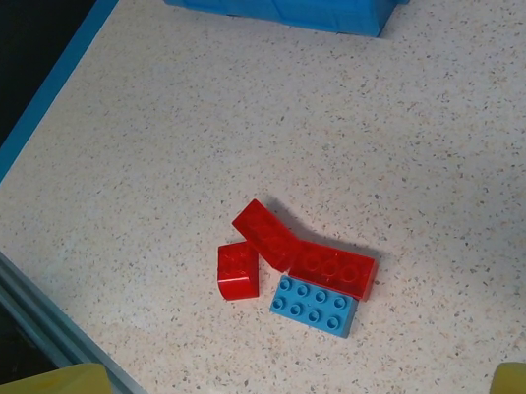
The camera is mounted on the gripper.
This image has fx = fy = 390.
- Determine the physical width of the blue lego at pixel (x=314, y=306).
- Approximately 31 millimetres.
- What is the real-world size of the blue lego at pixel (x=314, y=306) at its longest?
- Approximately 65 millimetres.
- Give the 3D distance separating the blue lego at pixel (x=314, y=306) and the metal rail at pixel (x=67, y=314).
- Approximately 299 millimetres.
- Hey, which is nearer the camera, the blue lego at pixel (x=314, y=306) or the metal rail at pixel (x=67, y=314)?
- The blue lego.
